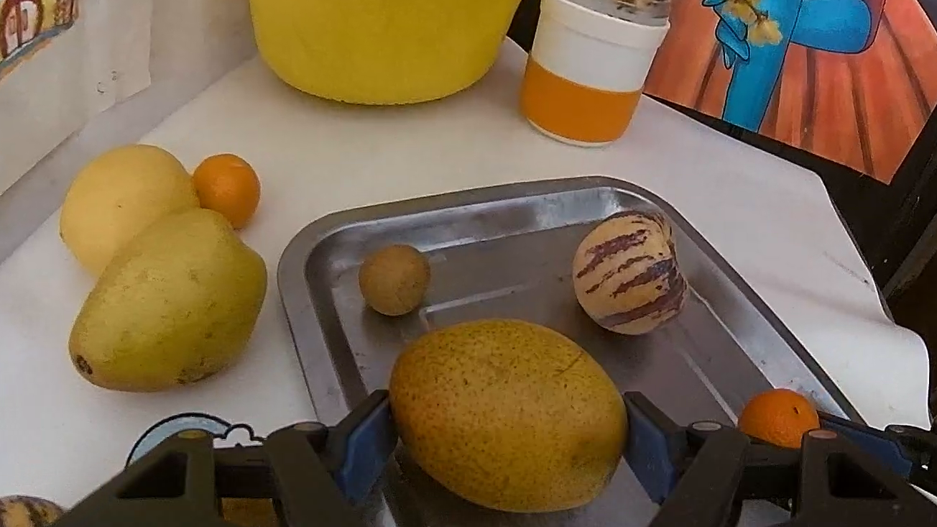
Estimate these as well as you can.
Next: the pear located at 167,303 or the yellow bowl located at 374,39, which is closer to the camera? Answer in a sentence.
Looking at the pear located at 167,303 and the yellow bowl located at 374,39, the camera sits closer to the pear.
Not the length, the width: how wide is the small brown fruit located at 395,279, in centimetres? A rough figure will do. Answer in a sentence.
The estimated width of the small brown fruit located at 395,279 is 3 cm.
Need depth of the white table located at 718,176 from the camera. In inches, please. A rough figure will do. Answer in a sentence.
Measured from the camera, the white table located at 718,176 is 14 in away.
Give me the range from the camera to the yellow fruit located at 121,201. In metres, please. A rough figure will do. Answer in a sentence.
In camera coordinates, the yellow fruit located at 121,201 has a depth of 0.15 m.
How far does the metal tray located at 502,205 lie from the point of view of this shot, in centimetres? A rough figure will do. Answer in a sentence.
The camera sees the metal tray located at 502,205 at a depth of 25 cm.
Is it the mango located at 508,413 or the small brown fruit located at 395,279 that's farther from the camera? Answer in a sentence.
Between the mango located at 508,413 and the small brown fruit located at 395,279, the more distant from the lens is the small brown fruit.
